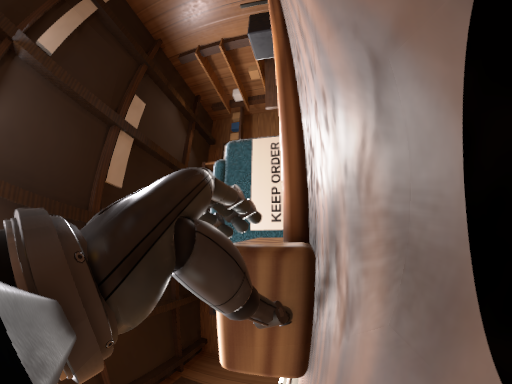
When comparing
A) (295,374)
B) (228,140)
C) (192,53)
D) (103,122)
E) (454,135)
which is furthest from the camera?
(228,140)

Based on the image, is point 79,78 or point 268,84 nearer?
point 79,78

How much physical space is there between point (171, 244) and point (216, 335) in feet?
15.310

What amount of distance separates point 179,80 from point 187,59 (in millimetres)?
593

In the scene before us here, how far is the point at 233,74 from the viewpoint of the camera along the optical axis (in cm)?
317.3

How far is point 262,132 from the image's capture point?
4.566 m

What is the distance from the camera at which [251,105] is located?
14.622 ft

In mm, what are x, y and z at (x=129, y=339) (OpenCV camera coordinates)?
(-1717, 2002, 1742)

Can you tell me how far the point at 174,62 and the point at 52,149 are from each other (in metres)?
2.875

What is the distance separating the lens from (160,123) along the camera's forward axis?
9.575 feet

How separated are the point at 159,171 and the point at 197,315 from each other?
3082 millimetres

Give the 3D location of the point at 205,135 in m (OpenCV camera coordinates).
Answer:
(-1.182, -1.323, 4.377)

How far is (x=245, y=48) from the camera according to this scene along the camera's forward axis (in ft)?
9.416

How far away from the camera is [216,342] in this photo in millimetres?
3396

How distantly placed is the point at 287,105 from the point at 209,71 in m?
3.733

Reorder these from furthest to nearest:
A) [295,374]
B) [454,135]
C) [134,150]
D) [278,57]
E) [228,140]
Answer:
[228,140] > [134,150] > [278,57] > [295,374] > [454,135]

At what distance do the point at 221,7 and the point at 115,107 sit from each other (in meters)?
2.159

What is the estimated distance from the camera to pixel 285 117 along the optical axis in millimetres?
273

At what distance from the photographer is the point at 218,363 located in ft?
9.561

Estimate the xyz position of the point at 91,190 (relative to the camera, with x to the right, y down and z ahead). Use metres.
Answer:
(-1.842, -0.017, 1.665)

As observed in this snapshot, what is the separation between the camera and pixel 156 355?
82.69 inches

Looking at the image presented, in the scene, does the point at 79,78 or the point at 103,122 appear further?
the point at 103,122

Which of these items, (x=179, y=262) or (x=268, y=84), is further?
(x=268, y=84)
